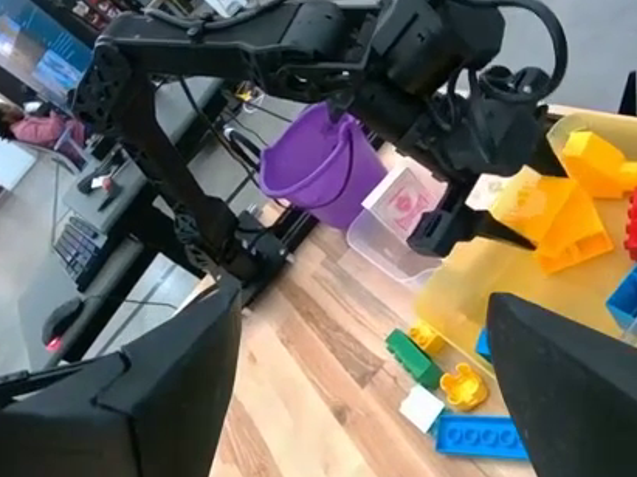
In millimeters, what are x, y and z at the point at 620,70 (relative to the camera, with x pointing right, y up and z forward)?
(1073, 597, 1757)

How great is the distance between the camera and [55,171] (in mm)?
5186

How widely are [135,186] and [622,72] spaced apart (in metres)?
1.68

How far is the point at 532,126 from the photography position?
36.7 cm

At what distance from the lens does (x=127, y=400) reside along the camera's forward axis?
0.06 metres

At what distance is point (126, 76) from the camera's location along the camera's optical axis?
471mm

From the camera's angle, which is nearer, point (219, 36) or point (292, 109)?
point (219, 36)

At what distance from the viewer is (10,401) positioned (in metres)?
0.69

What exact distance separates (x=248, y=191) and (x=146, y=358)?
3.22 meters

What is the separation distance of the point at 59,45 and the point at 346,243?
0.66 metres

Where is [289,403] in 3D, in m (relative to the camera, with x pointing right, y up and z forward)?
(-0.036, -0.202, 0.620)

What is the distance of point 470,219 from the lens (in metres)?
0.40

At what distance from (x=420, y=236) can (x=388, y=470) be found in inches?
9.16

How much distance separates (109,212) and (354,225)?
2.348 ft

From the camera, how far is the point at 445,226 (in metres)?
0.40

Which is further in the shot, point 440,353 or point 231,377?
point 440,353

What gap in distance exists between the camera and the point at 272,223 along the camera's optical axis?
2.908 feet

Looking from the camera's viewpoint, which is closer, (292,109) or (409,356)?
(409,356)

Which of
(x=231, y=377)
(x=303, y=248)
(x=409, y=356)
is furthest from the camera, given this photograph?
(x=303, y=248)

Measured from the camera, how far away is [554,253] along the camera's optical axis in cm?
45.6

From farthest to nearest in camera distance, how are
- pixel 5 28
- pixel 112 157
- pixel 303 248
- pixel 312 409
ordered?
1. pixel 112 157
2. pixel 5 28
3. pixel 303 248
4. pixel 312 409

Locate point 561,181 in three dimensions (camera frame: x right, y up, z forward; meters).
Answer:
(0.216, 0.050, 0.444)

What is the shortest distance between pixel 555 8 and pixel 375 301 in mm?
2162
